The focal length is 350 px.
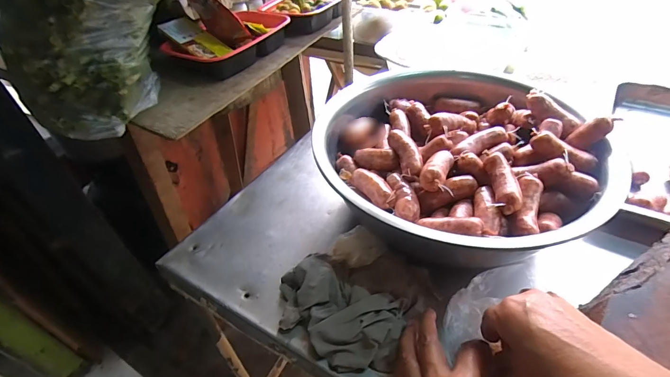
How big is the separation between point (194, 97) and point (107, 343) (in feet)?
2.88

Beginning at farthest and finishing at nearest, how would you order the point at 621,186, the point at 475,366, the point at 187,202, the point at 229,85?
the point at 187,202
the point at 229,85
the point at 621,186
the point at 475,366

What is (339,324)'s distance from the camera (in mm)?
375

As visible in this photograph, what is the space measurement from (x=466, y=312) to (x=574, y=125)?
0.30 m

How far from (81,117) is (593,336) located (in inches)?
22.60

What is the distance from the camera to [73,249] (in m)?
0.83

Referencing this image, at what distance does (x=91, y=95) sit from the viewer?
435 mm

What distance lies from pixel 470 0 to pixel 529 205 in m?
0.91

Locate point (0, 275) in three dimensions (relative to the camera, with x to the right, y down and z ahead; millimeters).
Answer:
(-730, 190, 772)

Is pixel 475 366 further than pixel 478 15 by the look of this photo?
No

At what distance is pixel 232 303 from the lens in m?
0.43

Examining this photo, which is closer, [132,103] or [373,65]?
[132,103]

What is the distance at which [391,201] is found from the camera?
42.0 centimetres

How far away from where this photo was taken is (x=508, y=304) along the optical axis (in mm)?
279

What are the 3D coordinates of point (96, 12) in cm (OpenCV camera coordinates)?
(-25.6, -18.9, 38.0)

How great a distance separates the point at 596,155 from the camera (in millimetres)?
441

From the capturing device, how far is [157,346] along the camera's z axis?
1.07 meters

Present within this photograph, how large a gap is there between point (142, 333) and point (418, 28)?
45.93 inches

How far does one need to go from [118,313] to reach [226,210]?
0.73 meters

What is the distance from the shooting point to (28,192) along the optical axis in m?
0.73

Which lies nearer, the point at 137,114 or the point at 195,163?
the point at 137,114

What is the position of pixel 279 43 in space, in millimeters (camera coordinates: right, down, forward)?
(-103, -268, 655)

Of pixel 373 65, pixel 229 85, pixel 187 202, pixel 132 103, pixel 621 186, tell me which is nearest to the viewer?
pixel 621 186
